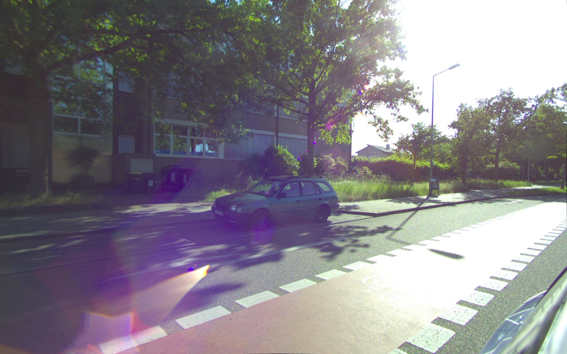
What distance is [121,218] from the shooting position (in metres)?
8.10

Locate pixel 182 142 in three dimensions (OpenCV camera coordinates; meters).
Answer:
(-8.34, -2.56, 25.10)

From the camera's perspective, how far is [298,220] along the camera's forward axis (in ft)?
30.4

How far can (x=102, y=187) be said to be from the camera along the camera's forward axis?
567 inches

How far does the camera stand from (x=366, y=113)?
18.5 meters

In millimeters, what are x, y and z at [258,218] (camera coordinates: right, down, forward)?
(-551, 1133, 7682)

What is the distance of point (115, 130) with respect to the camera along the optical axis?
1446 cm

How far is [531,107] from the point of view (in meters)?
35.6

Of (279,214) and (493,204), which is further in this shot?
(493,204)

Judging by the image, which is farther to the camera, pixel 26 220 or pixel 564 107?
pixel 564 107

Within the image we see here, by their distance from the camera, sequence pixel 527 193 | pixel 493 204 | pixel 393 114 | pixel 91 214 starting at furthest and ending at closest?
1. pixel 527 193
2. pixel 393 114
3. pixel 493 204
4. pixel 91 214

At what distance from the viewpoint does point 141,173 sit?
47.4 feet

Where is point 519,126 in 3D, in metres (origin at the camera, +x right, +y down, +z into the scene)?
(29.38, -5.59, 35.96)

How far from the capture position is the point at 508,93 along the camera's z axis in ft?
121

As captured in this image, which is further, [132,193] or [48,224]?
[132,193]

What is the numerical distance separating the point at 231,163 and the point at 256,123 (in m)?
3.92

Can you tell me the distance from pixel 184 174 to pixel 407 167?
21.1m

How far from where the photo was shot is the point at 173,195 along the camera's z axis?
1309cm

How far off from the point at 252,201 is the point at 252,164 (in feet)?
41.7

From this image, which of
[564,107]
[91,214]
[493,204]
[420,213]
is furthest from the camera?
[564,107]

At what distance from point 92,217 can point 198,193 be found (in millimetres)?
5614

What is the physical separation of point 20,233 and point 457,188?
2654cm

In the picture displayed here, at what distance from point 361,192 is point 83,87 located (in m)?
13.7
